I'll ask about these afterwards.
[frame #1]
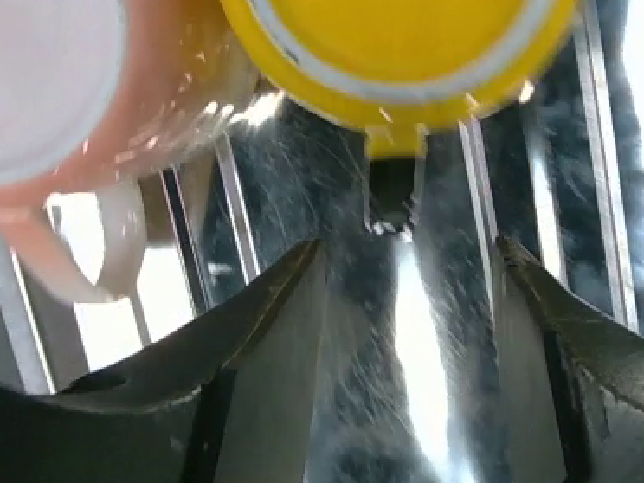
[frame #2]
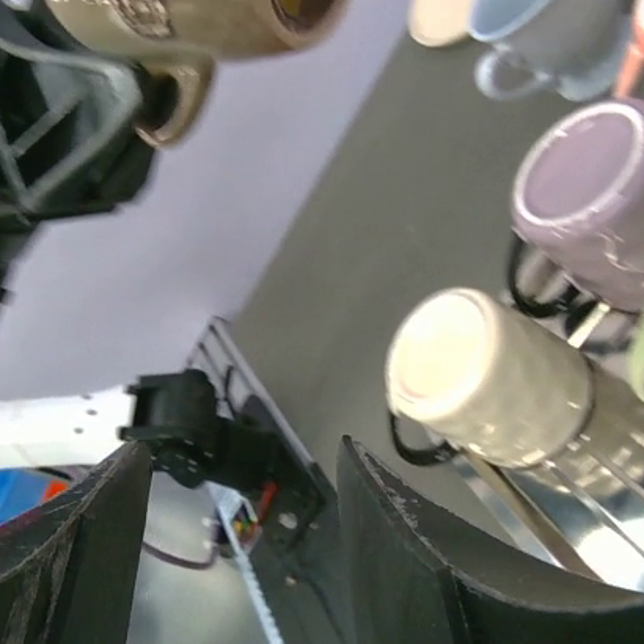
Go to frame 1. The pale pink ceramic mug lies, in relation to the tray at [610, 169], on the left side of it in the image.
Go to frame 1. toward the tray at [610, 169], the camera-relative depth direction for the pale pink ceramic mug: farther
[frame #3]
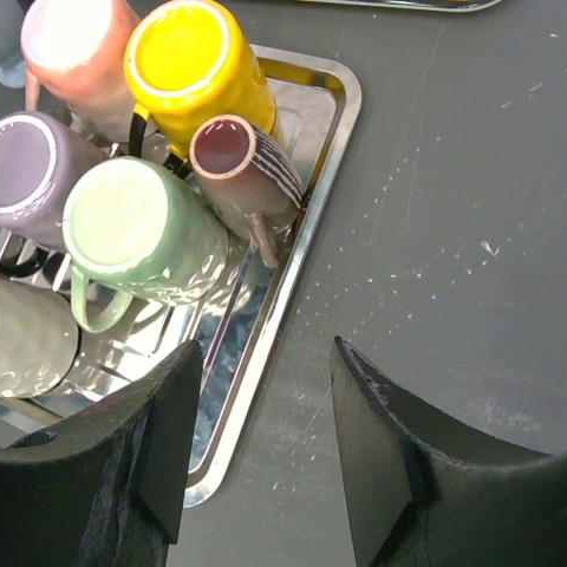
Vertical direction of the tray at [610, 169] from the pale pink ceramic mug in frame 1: down
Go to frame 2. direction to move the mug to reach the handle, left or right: right
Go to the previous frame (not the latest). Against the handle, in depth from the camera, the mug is closer.
